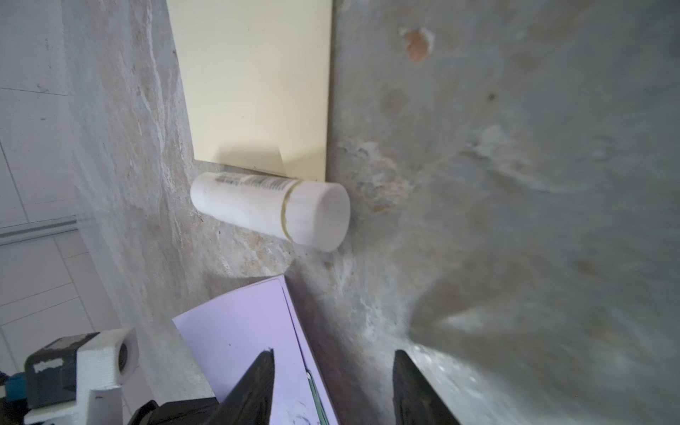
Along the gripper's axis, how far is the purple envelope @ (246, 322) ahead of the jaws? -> 0.059 m
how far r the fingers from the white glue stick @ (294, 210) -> 0.058 m
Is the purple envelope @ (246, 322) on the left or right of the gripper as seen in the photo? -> Left
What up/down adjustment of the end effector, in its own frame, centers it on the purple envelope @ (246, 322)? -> Down by 0.040 m
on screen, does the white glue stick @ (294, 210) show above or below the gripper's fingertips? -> Above
